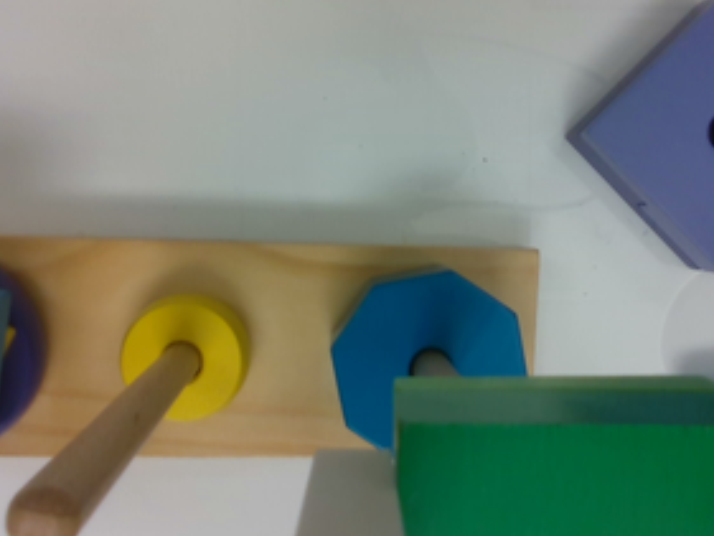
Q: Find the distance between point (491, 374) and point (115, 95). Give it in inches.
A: 7 inches
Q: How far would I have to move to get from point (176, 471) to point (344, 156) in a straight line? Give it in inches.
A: 6 inches
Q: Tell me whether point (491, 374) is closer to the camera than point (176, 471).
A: yes
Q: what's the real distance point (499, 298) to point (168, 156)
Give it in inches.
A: 6 inches
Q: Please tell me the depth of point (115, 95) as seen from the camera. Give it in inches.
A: 13 inches
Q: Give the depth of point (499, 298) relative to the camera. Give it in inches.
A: 12 inches
